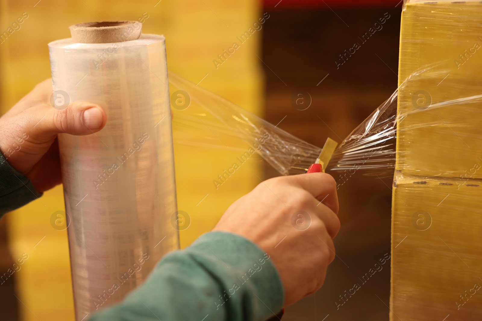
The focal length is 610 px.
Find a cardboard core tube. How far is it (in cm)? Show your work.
Location: (105, 32)
Endpoints: (71, 33), (141, 29)
Span in pixels = sqrt((141 - 71)**2 + (33 - 29)**2) = 70 px
Real span ~ 5.8 cm
Depth = focal length * real span / span in pixels = 610 * 5.8 / 70 = 50.5 cm
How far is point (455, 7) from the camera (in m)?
0.462
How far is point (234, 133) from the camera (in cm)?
62.1
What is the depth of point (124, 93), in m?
0.494
